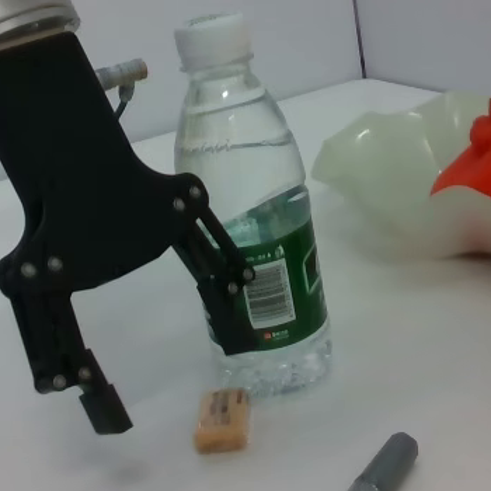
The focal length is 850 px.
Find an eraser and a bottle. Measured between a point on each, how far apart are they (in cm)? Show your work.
Eraser: at (222, 421), depth ~ 37.4 cm
Bottle: at (251, 263), depth ~ 37.9 cm
Gap across the image ~ 7.1 cm
Depth gap = 37.9 - 37.4 = 0.5 cm
Straight-line distance = sqrt(gap across the image**2 + depth gap**2) = sqrt(7.1**2 + 0.5**2) = 7.1 cm
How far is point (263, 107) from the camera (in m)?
0.38
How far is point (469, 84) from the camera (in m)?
0.82
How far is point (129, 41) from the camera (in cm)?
89.8
